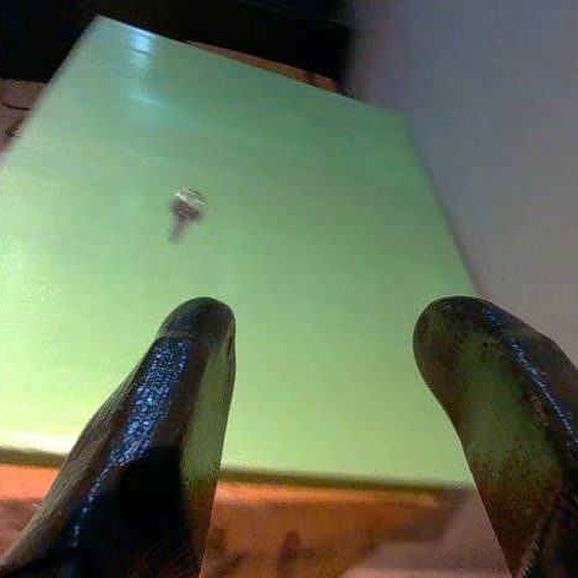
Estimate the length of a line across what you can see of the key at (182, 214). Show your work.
Actual size ≈ 2.5 cm
Endpoints: (171, 214), (202, 215)
Size in the image = √((202 - 171)² + (215 - 214)²) = 31 px
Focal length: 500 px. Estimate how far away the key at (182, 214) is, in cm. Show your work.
Distance = focal length × actual size / size in the image = 500 × 2.5 / 31 = 40.3 cm
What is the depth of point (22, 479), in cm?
28.0
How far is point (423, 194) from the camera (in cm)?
56.8
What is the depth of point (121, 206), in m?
0.401
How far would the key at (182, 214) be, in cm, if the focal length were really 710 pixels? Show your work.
Distance = focal length × actual size / size in the image = 710 × 2.5 / 31 = 57.3 cm
